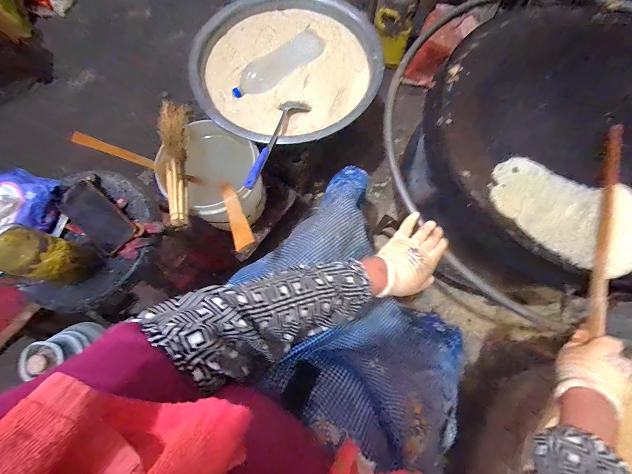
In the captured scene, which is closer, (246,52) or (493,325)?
(246,52)

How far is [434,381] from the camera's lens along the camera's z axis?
0.499m

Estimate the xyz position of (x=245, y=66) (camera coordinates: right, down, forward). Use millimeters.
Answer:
(-207, -501, 788)

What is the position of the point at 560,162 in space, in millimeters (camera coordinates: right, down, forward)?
(461, -141, 505)

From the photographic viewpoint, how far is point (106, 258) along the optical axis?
536 mm

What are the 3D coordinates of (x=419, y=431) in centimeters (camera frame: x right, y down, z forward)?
(16.5, 31.1, 42.9)

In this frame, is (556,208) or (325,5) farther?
(325,5)

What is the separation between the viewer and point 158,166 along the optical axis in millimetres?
676

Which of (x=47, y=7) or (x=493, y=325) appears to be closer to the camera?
(x=493, y=325)

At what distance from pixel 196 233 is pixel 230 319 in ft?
2.746

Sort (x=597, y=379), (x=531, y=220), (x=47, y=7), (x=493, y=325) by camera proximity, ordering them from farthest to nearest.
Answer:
(x=47, y=7) > (x=493, y=325) > (x=531, y=220) > (x=597, y=379)

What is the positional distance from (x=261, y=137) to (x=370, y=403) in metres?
0.643

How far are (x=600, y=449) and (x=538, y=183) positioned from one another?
15.57 inches

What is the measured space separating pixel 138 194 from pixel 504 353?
119.3 cm

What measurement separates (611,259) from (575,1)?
626 mm

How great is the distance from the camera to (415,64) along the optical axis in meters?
1.064

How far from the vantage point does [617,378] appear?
356mm

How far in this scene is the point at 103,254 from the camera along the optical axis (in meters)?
0.531

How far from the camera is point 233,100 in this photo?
752 mm

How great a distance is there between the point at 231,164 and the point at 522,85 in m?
0.727

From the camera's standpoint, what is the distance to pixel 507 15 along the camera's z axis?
607 mm

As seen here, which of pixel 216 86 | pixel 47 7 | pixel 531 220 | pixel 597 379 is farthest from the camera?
pixel 47 7

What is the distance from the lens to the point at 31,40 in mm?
1373
